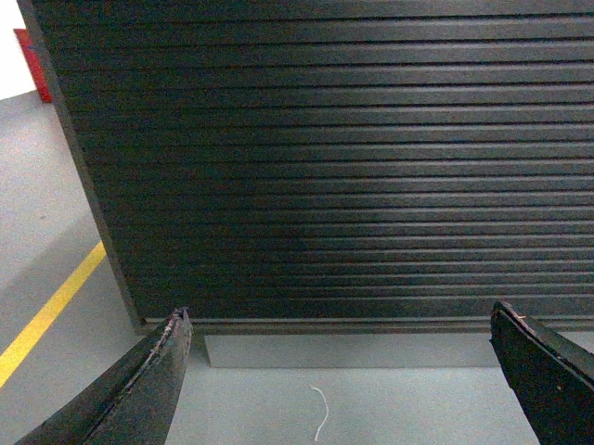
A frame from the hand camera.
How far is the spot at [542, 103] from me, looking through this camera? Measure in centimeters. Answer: 42.9 cm.
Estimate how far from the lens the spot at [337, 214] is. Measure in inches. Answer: 20.1 in.
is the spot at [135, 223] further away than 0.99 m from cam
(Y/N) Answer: N.
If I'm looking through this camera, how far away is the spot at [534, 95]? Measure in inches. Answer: 16.7 in.
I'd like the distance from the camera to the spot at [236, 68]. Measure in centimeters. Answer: 41.6 cm.
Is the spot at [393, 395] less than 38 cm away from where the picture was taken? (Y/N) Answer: N.
